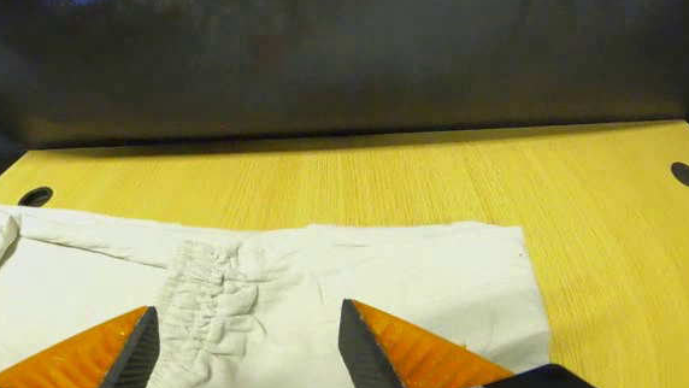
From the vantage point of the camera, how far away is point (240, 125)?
45.2 centimetres

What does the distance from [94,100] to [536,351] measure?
1.795 feet

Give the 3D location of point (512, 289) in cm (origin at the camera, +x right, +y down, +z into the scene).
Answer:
(13.1, 8.3, 26.6)

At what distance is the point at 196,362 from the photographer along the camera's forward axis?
225 millimetres

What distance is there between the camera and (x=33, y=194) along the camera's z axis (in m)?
0.402

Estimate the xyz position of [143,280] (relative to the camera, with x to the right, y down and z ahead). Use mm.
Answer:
(-171, 92, 301)

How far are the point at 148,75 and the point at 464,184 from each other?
387 millimetres

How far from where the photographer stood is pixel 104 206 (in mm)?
393

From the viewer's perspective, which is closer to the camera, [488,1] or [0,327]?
[0,327]

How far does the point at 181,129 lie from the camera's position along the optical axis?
1.478ft

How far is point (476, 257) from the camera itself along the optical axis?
29.5 cm

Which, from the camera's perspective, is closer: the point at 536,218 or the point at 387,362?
the point at 387,362

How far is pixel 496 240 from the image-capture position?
30.7 centimetres

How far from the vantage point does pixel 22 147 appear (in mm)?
451

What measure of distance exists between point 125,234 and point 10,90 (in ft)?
1.019

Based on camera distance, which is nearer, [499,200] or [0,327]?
[0,327]

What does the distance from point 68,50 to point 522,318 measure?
544 millimetres
